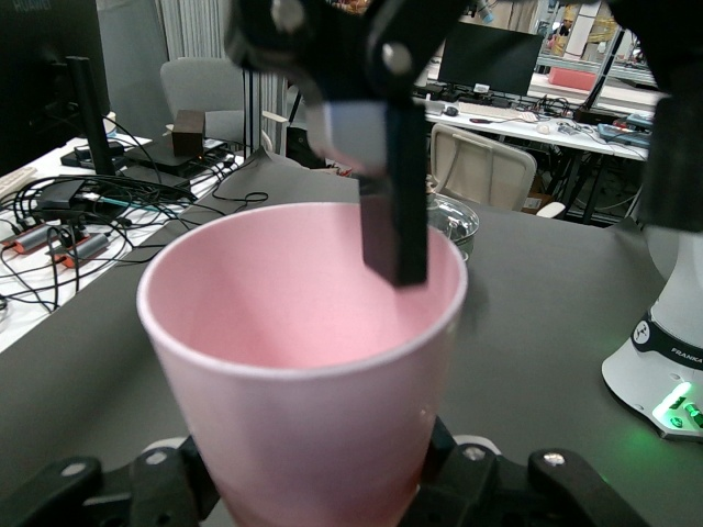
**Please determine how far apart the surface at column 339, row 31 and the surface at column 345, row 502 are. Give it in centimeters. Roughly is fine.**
10 centimetres.

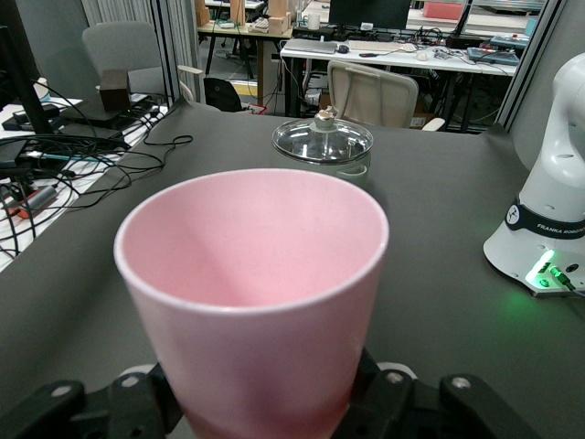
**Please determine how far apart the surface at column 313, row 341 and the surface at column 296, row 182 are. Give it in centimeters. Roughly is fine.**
7 centimetres.

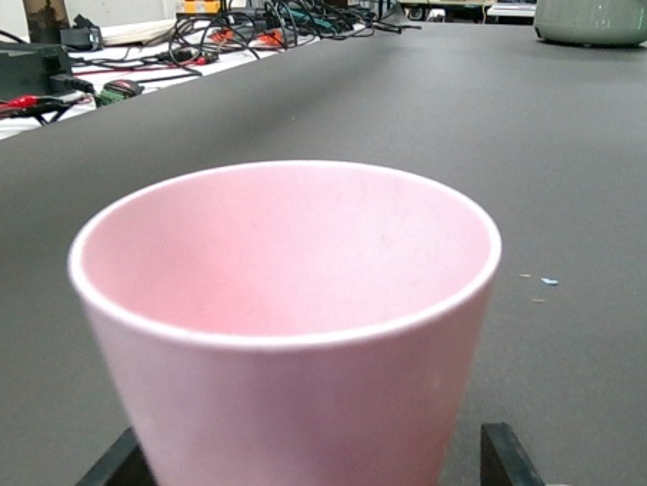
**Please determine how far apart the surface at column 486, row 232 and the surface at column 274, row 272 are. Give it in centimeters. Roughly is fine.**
6 centimetres.

